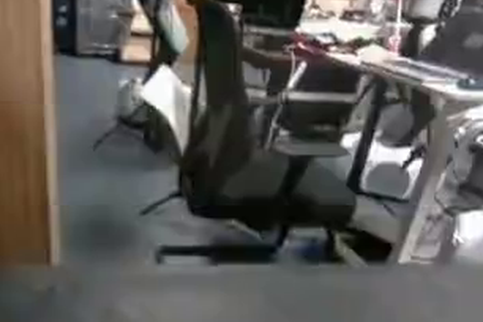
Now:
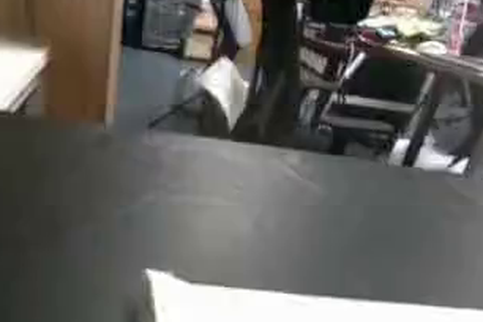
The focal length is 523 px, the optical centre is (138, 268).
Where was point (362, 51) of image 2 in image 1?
[303, 60]
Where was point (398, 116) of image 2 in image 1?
[340, 109]
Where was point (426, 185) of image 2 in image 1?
[421, 298]
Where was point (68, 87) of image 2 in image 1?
[3, 159]
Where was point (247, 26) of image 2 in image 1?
[182, 30]
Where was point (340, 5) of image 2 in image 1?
[276, 15]
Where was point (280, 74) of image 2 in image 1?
[226, 107]
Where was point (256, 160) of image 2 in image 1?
[230, 295]
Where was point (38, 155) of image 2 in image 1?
out of view
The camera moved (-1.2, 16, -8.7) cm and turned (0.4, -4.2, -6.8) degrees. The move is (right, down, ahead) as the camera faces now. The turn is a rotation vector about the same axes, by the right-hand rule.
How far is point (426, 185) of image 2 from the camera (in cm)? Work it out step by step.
In image 1: (421, 298)
Lens distortion: small
Without the rotation = (421, 298) rotated by (-0.4, 4.2, 6.8) degrees = (467, 340)
Shift in y = 340 - 185 = 155 px
Pixels from centre = 340 - 268 = 72 px
Depth = (focal length * move down - pixels from centre * move ahead) / shift = (523 * 16 - 72 * (-8.7)) / 155 = (8368 - (-626.4)) / 155 = 8994.4 / 155 = 58.0 cm
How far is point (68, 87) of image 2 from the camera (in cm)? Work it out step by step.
In image 1: (3, 159)
Lens distortion: small
Without the rotation = (3, 159) rotated by (-0.4, 4.2, 6.8) degrees = (57, 152)
Shift in y = 152 - 87 = 65 px
Pixels from centre = 152 - 268 = -116 px
Depth = (focal length * move down - pixels from centre * move ahead) / shift = (523 * 16 - (-116) * (-8.7)) / 65 = (8368 - 1009.2) / 65 = 7358.8 / 65 = 113.2 cm
